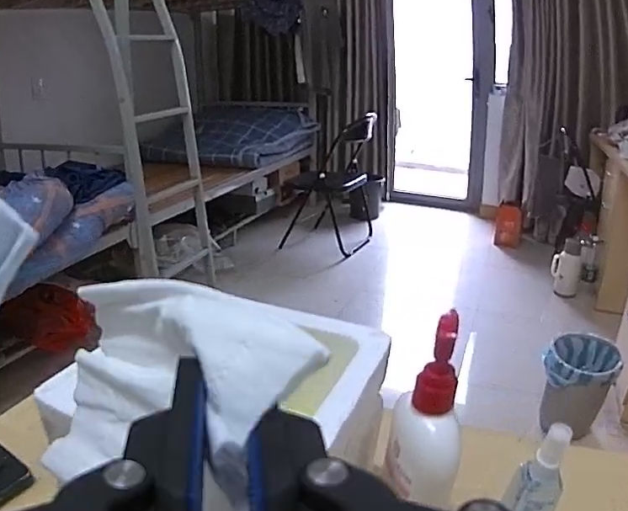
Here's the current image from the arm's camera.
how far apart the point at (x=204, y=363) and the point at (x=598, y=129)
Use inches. 136.6 inches
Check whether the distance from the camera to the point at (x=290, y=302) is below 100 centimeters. no
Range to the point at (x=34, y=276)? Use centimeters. 142.1 centimeters
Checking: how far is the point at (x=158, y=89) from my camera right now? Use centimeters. 333.3 centimeters
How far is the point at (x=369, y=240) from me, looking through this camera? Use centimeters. 307.9 centimeters
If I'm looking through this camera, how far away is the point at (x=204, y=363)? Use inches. 4.5 inches
